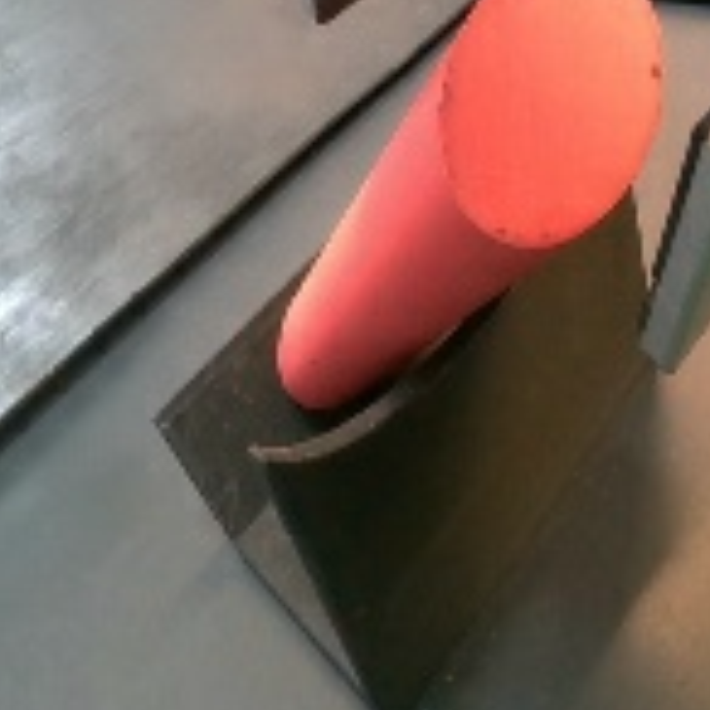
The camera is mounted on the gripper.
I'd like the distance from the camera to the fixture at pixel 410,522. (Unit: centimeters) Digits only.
18.3
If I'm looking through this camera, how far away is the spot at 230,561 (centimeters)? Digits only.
25.7
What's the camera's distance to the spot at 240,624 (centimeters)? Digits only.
24.0
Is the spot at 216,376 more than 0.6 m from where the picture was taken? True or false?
false
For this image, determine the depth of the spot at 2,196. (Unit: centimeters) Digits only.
37.4
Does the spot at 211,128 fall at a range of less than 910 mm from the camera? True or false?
true
